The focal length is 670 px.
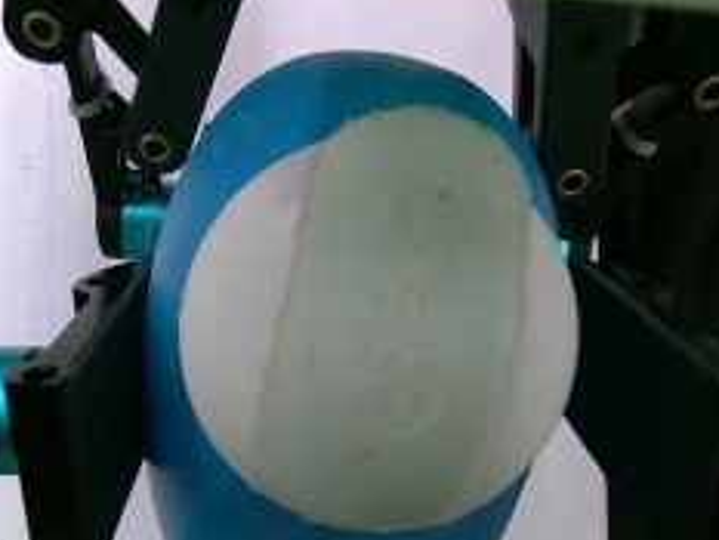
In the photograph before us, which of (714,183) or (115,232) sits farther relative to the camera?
(714,183)

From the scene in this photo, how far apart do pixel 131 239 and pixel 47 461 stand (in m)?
0.060

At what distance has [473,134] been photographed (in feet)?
0.199

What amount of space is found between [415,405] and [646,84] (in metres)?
0.084

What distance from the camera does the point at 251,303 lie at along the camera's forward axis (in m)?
0.062

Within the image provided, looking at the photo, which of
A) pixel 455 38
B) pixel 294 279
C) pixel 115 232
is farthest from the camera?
pixel 455 38

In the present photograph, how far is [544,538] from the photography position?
14.54 inches

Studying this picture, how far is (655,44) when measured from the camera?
11.5 centimetres

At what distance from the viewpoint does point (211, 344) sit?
0.208ft

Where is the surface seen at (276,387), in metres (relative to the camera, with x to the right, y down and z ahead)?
(-0.008, 0.011, 0.060)

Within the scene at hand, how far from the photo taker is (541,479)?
0.371m

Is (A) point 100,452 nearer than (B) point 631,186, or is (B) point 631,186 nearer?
(A) point 100,452

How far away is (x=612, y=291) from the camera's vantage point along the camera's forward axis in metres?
0.096

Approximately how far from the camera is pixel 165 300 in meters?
0.080

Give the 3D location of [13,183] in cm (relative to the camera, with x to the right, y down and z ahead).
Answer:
(-18.7, -4.7, 34.9)

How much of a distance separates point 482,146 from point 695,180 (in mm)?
383

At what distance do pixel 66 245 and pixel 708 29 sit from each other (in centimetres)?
32.2

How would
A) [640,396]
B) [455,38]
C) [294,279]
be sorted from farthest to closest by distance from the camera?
[455,38]
[640,396]
[294,279]

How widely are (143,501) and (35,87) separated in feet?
0.761

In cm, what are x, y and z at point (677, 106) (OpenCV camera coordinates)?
(5.2, -2.7, 11.7)

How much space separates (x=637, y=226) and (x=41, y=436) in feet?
1.255

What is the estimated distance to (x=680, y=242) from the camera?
15.56 inches

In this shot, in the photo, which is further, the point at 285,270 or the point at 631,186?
the point at 631,186
